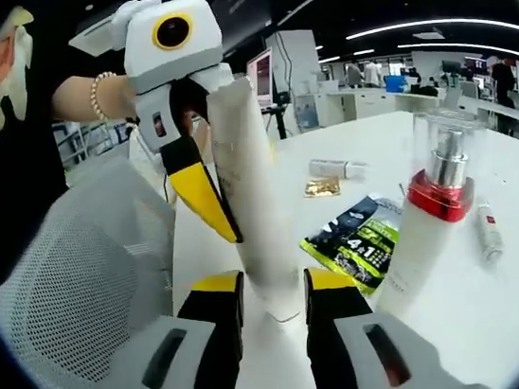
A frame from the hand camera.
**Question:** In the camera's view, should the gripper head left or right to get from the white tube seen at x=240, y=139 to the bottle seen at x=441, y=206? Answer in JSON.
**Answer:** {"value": "right"}

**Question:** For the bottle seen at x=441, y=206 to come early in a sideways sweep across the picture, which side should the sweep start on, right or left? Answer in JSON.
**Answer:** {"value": "right"}

